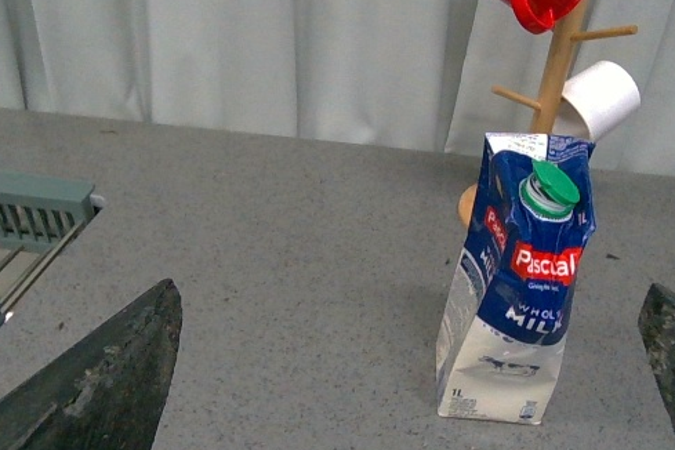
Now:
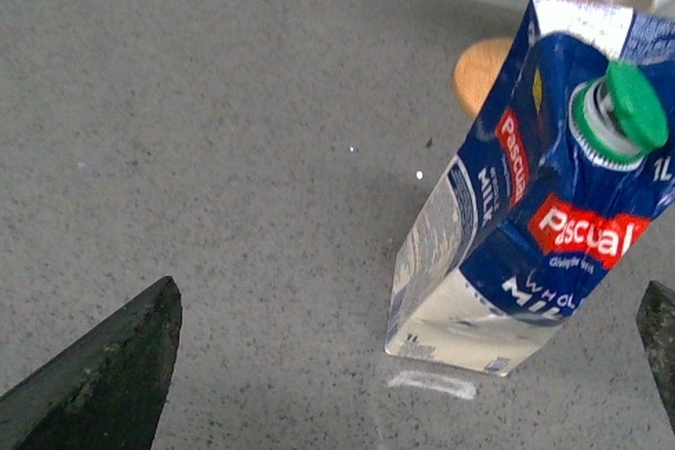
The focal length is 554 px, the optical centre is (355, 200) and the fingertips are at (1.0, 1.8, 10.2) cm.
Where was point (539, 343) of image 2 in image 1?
[551, 374]
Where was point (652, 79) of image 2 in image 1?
[565, 169]
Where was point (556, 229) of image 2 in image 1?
[526, 261]
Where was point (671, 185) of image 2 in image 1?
[588, 225]
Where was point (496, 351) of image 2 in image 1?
[523, 394]
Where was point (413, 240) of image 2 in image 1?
[445, 324]
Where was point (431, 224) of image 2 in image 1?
[455, 304]
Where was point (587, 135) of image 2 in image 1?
[532, 204]
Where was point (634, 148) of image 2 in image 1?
[560, 206]
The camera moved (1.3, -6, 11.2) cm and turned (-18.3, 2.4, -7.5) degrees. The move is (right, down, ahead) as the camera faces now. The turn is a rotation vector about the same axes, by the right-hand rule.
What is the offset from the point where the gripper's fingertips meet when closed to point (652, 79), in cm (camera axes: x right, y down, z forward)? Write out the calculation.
Same point in image 1: (565, 169)
Lens distortion: small
Corrected for the turn = (565, 169) rotated by (18.3, -2.4, 7.5) degrees = (565, 13)
Disparity in x = 565 - 652 = -87 px
Pixels from centre = 565 - 355 = 210 px
Depth = (focal length × move right - pixels from centre × move ahead) / disparity = (554 × 1.3 - 210 × 11.2) / (-87) = (720.2 - 2352) / (-87) = -1631.8 / (-87) = 18.8 cm
Right of the camera = (x - centre x) × depth / focal length = (652 - 355) × 18.8 / 554 = 10.1 cm
Down from the camera = (y - centre y) × depth / focal length = (79 - 200) × 18.8 / 554 = -4.1 cm
From the fingertips = (right, down, depth) - fingertips = (10.1, -4.1, 18.8) - (1.0, 1.8, 10.2) = (9.1, -5.9, 8.6) cm
Between the fingers? no
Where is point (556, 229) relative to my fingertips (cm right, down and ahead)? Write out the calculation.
Same point in image 1: (526, 261)
Lens distortion: small
Corrected for the turn = (526, 261) rotated by (18.3, -2.4, 7.5) degrees = (505, 103)
Disparity in y = 103 - 229 = -126 px
Pixels from centre = 103 - 200 = -97 px
Depth = (focal length × move down - pixels from centre × move ahead) / disparity = (554 × (-6) - (-97) × 11.2) / (-126) = (-3324 - (-1086.4)) / (-126) = -2237.6 / (-126) = 17.8 cm
Right of the camera = (x - centre x) × depth / focal length = (556 - 355) × 17.8 / 554 = 6.5 cm
Down from the camera = (y - centre y) × depth / focal length = (229 - 200) × 17.8 / 554 = 0.9 cm
From the fingertips = (right, down, depth) - fingertips = (6.5, 0.9, 17.8) - (1.0, 1.8, 10.2) = (5.5, -0.9, 7.6) cm
Between the fingers? no
